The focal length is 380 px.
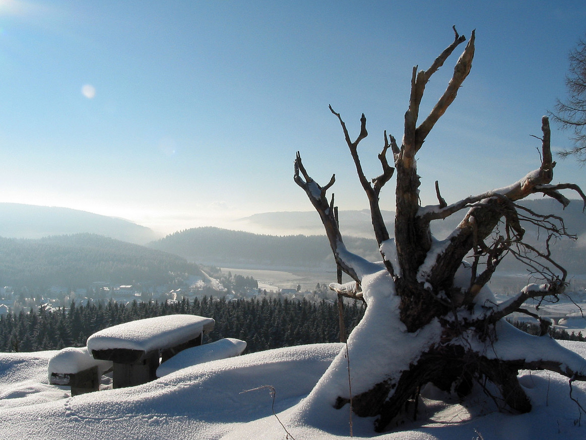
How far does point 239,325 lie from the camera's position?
25.6m

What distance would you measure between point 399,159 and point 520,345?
2.42 meters

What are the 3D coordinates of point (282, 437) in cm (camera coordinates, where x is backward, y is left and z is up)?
(-323, 9, -189)

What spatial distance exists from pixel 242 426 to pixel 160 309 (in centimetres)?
2815

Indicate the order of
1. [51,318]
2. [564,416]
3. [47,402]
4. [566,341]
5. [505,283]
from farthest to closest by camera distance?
[505,283] > [51,318] > [566,341] > [47,402] > [564,416]

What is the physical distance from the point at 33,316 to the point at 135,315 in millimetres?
9194

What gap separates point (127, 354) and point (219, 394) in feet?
8.35

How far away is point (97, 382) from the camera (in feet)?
27.3

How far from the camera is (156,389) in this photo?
16.7ft

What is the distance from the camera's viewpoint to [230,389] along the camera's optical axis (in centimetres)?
520

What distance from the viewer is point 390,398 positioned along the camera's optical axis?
4092 millimetres

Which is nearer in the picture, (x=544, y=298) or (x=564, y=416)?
(x=564, y=416)

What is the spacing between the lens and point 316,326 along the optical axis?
25.7m

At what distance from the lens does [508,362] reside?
4.02 m

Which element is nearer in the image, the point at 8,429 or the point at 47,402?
the point at 8,429

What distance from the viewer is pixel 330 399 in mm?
3971

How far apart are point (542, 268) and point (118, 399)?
5.38m

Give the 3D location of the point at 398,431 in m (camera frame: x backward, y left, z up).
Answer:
(-3.97, -1.12, -2.25)

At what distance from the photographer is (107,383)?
11101mm

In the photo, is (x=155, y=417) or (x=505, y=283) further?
(x=505, y=283)

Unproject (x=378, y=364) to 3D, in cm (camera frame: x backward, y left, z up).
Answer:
(-414, -95, -159)

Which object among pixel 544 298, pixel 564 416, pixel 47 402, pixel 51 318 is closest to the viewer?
pixel 564 416

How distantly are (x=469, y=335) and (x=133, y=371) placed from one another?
6012 mm
